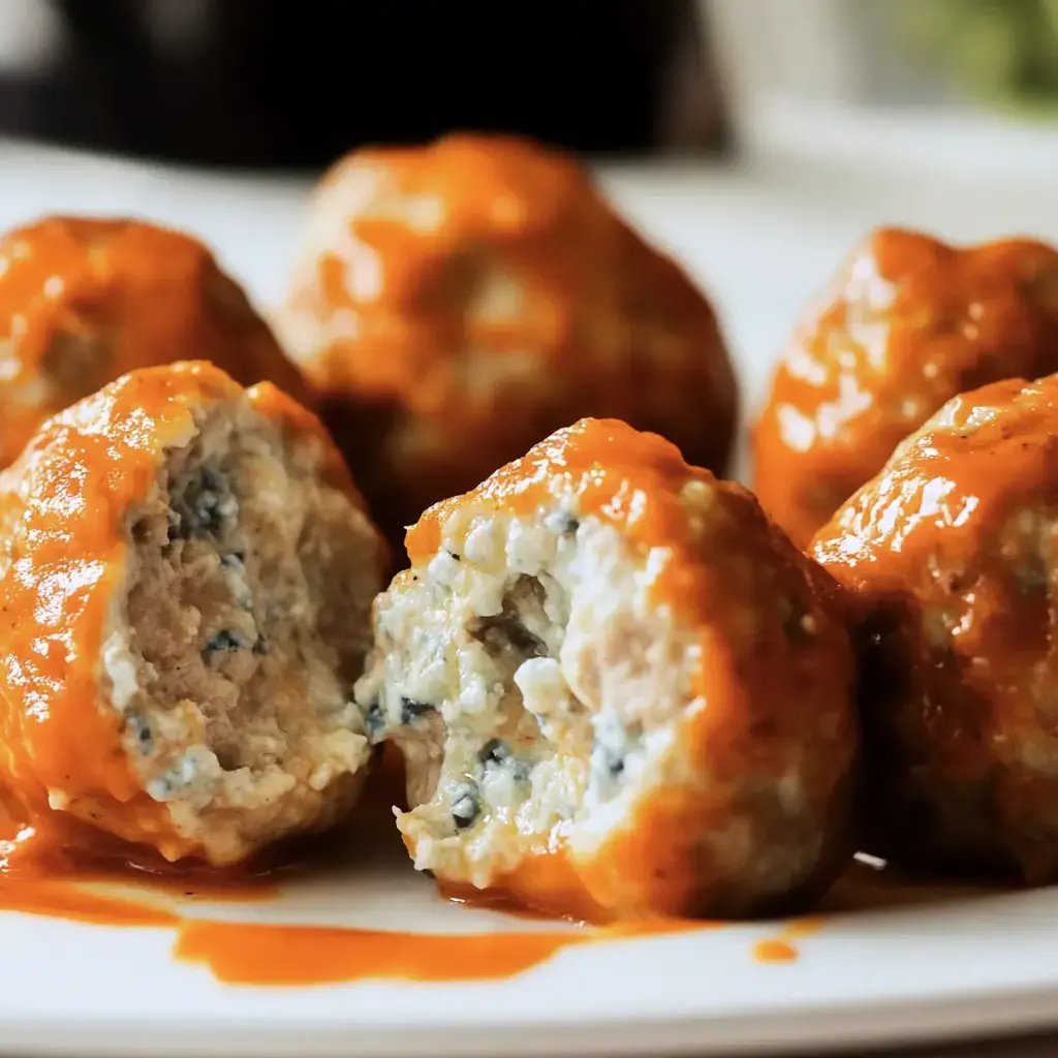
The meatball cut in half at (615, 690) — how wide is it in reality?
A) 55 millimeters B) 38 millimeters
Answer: B
